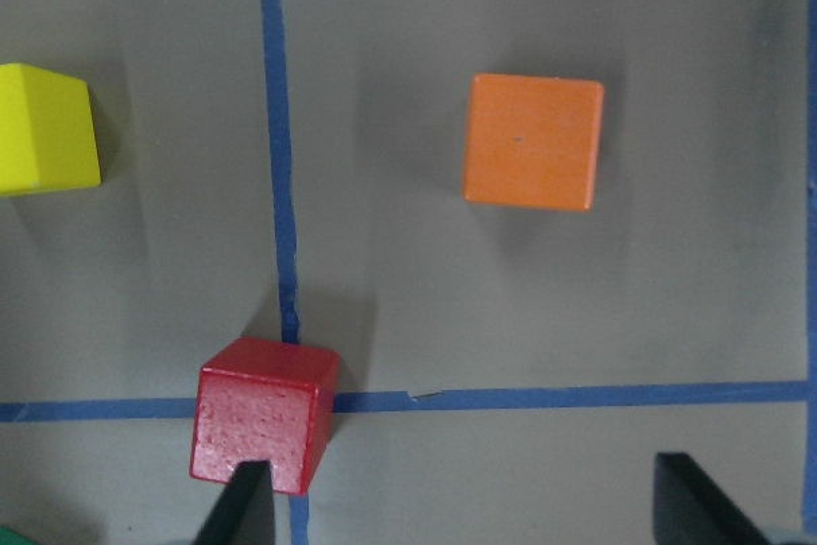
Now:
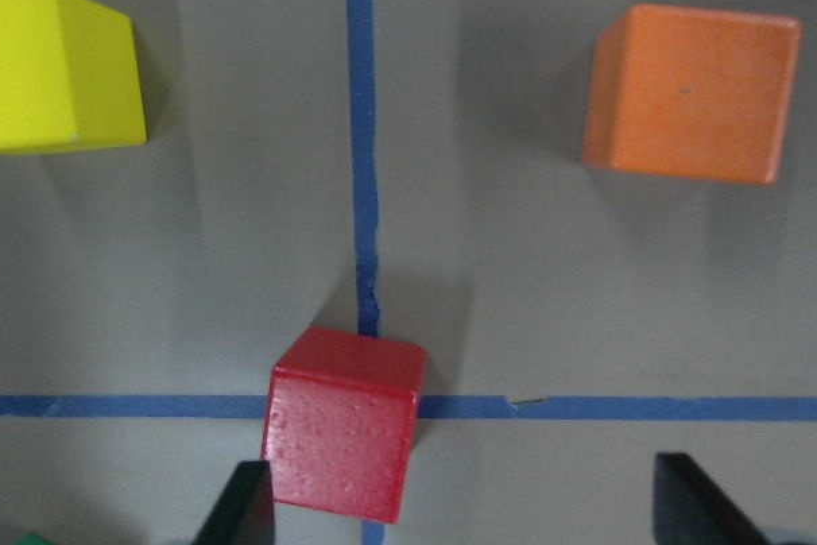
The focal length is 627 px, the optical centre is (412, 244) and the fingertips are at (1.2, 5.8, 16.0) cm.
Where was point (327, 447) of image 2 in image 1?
[247, 433]
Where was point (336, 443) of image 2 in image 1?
[254, 429]
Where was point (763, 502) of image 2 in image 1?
[626, 476]
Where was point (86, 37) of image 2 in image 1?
[48, 100]
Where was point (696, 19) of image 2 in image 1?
[523, 84]
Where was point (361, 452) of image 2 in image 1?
[276, 436]
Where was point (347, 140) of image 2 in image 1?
[268, 180]
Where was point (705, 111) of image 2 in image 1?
[533, 155]
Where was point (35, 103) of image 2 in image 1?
[4, 156]
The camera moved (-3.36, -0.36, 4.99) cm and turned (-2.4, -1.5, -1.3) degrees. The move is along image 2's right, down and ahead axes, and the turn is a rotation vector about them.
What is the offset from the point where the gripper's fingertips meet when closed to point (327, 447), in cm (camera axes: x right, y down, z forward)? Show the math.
In image 1: (247, 433)
Lens distortion: small
Corrected for the turn = (247, 433) rotated by (2.4, 1.5, 1.3) degrees = (262, 400)
Disparity in x = 262 - 327 = -65 px
Pixels from centre = 262 - 412 = -150 px
Depth = (focal length * move right - pixels from centre * move ahead) / disparity = (627 * (-3.36) - (-150) * 4.99) / (-65) = (-2106.72 - (-748.5)) / (-65) = -1358.22 / (-65) = 20.9 cm
Right of the camera = (x - centre x) * depth / focal length = (327 - 412) * 20.9 / 627 = -2.8 cm
Down from the camera = (y - centre y) * depth / focal length = (447 - 244) * 20.9 / 627 = 6.8 cm
From the fingertips = (right, down, depth) - fingertips = (-2.8, 6.8, 20.9) - (1.2, 5.8, 16.0) = (-4.0, 1.0, 4.9) cm
Between the fingers? no
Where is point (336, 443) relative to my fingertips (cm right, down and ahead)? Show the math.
In image 1: (254, 429)
Lens distortion: small
Corrected for the turn = (254, 429) rotated by (2.4, 1.5, 1.3) degrees = (269, 396)
Disparity in x = 269 - 336 = -67 px
Pixels from centre = 269 - 412 = -143 px
Depth = (focal length * move right - pixels from centre * move ahead) / disparity = (627 * (-3.36) - (-143) * 4.99) / (-67) = (-2106.72 - (-713.57)) / (-67) = -1393.15 / (-67) = 20.8 cm
Right of the camera = (x - centre x) * depth / focal length = (336 - 412) * 20.8 / 627 = -2.5 cm
Down from the camera = (y - centre y) * depth / focal length = (443 - 244) * 20.8 / 627 = 6.6 cm
From the fingertips = (right, down, depth) - fingertips = (-2.5, 6.6, 20.8) - (1.2, 5.8, 16.0) = (-3.7, 0.8, 4.8) cm
Between the fingers? no
